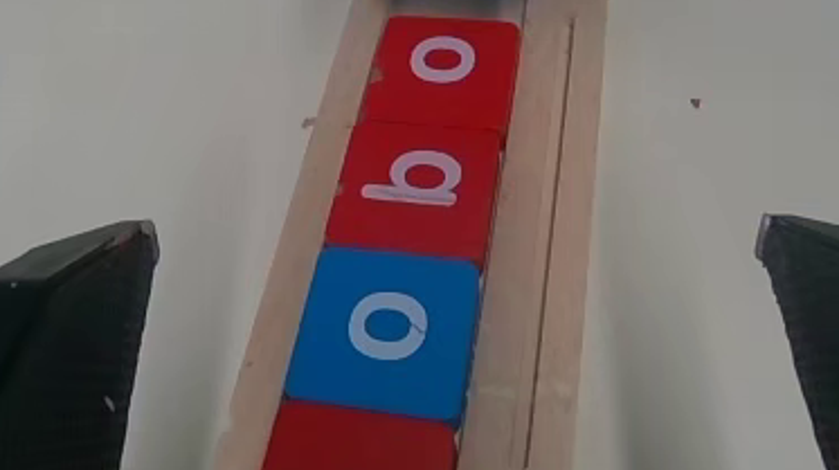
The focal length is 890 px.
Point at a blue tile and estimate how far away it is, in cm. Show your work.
Pixel: (385, 329)
Edges: (302, 318), (471, 344)
Apparent span = √((471 - 302)² + (344 - 318)²) = 171 px
Physical span ≈ 2.8 cm
Depth = focal length · physical span / apparent span = 890 · 2.8 / 171 = 14.6 cm
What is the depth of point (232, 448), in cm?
15.0
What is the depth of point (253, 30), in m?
0.21
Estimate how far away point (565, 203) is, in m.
0.17
